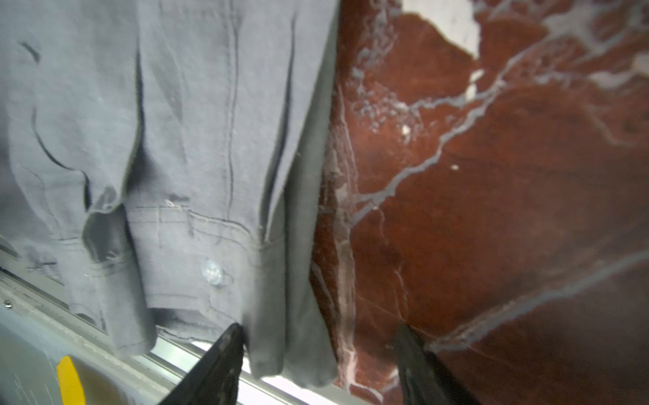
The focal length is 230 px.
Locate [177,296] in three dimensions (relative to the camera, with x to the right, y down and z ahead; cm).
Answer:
(-7.0, 4.4, 11.6)

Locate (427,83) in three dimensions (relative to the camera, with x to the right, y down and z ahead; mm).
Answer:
(34, -34, 69)

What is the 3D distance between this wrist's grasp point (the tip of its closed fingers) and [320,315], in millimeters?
11

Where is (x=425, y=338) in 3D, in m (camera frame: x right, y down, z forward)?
(0.044, 0.051, 0.092)

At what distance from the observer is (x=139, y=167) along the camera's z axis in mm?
99

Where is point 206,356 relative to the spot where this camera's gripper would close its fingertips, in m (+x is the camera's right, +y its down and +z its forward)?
(-0.035, -0.004, -0.020)

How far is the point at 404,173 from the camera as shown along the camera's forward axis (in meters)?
0.078

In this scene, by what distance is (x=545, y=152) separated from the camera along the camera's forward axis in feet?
0.211

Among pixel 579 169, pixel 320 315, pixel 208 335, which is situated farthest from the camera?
pixel 208 335

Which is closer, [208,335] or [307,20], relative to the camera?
[307,20]

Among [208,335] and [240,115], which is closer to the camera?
[240,115]

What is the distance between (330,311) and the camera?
4.12 inches

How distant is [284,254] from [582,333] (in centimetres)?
10.0

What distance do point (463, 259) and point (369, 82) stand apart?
6.5cm

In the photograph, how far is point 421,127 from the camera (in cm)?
7.3

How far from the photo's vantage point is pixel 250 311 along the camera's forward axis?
88 mm

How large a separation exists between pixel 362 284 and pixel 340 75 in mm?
75

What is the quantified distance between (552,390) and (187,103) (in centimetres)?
16.2

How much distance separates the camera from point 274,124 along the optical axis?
7.1 cm

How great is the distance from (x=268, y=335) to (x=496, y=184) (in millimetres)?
93

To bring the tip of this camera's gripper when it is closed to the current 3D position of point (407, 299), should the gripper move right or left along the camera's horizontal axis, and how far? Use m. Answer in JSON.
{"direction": "right", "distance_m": 0.037}

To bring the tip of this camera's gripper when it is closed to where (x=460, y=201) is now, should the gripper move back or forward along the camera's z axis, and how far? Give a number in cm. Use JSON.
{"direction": "back", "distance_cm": 2.0}

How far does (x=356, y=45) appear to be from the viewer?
7.3 cm

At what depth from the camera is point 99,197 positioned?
10.2cm

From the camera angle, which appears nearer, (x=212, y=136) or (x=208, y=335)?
(x=212, y=136)

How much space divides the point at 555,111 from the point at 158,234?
151mm

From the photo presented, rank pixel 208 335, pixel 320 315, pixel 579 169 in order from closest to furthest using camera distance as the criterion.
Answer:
pixel 579 169
pixel 320 315
pixel 208 335
